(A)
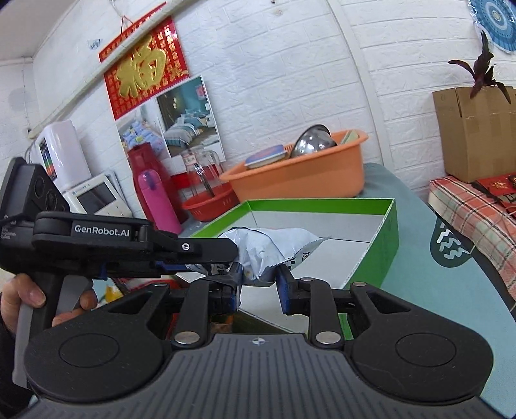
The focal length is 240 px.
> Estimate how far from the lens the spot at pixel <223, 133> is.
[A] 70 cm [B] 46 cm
[A]
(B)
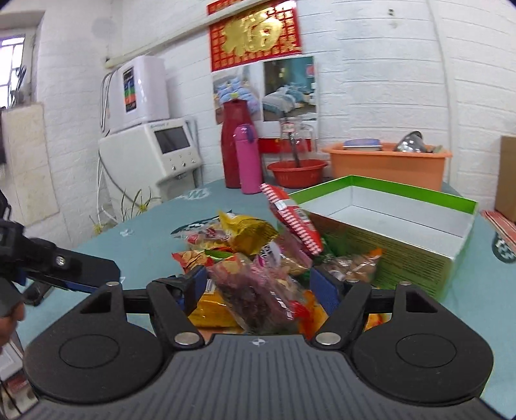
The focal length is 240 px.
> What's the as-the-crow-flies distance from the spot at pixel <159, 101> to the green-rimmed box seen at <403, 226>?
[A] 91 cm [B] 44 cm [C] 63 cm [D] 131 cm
[A]
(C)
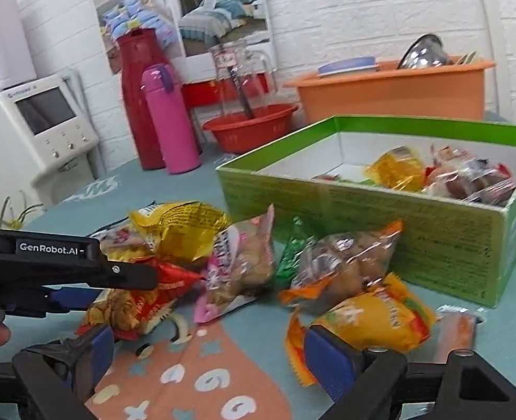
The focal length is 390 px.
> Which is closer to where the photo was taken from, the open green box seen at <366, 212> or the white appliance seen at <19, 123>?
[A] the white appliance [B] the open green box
[B]
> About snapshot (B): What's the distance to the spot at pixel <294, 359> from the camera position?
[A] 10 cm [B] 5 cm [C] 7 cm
[B]
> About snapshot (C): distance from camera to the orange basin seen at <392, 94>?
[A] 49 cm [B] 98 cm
[A]
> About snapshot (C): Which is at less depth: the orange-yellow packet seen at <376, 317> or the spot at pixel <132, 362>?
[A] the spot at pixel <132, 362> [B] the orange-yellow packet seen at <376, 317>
[B]
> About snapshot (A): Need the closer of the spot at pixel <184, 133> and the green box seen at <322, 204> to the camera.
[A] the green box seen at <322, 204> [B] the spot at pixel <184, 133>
[A]
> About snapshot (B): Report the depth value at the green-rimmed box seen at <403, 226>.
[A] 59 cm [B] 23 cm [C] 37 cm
[C]
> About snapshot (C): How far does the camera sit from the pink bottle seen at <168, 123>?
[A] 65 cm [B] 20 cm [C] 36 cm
[A]
